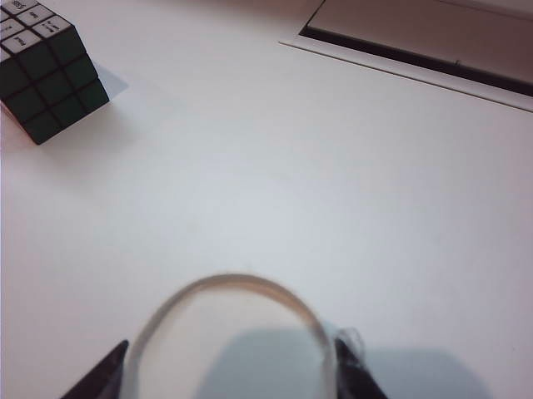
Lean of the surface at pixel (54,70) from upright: 1°
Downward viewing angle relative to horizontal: 57°
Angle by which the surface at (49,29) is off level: 3°
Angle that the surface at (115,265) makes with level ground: 0°
